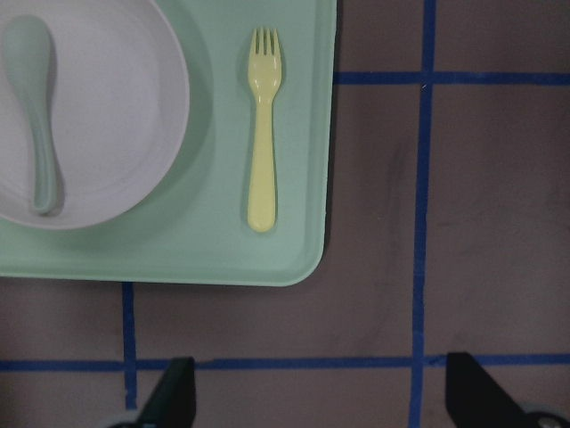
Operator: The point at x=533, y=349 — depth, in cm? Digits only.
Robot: 35.5
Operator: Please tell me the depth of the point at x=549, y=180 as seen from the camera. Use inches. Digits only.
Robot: 13.5
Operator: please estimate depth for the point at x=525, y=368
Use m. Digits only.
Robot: 0.356
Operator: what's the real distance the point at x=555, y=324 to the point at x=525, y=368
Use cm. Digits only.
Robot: 4.6
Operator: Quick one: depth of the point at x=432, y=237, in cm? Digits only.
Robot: 34.4
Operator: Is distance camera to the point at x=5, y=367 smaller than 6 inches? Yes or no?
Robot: No
